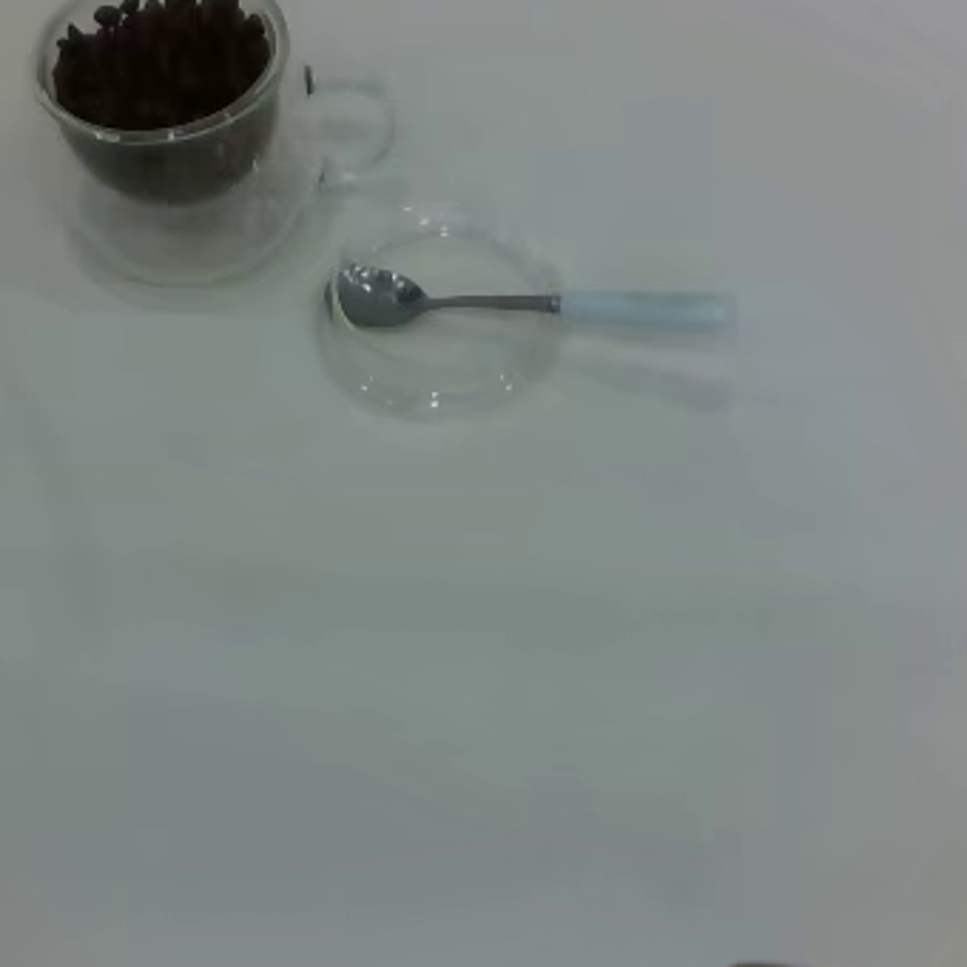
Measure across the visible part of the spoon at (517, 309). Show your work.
True size ≈ 13.6 cm
Edges: (335, 295), (729, 326)
Size in pixels = sqrt((729 - 335)^2 + (326 - 295)^2) = 395 px
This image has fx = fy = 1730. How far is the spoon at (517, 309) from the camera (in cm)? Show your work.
Distance from the camera = focal length * true size / size in pixels = 1730 * 13.6 / 395 = 59.6 cm
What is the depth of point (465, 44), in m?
0.670
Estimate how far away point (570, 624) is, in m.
0.537
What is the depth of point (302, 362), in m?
0.597
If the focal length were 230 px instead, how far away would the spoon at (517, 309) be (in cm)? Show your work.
Distance from the camera = focal length * true size / size in pixels = 230 * 13.6 / 395 = 7.9 cm
